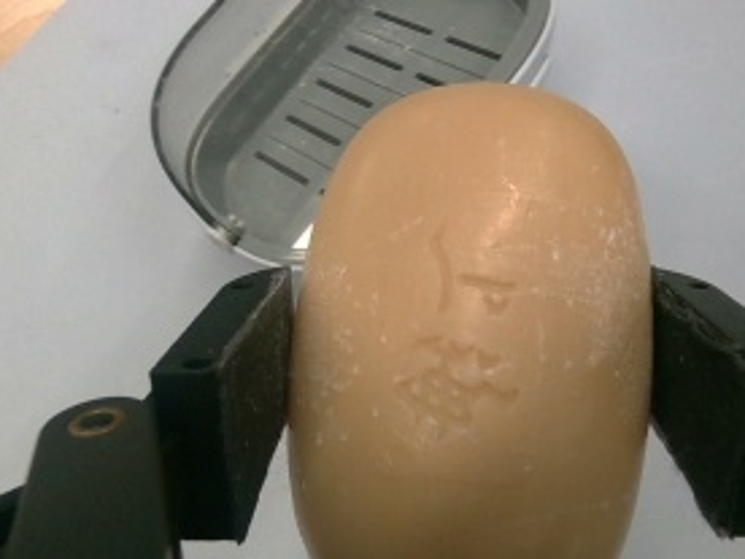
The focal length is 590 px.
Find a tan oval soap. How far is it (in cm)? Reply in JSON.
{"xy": [471, 349], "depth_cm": 7.6}
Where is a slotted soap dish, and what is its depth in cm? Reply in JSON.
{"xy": [284, 68], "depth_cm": 19.6}
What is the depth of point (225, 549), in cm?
19.3
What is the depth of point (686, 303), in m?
0.090
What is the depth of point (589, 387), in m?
0.080
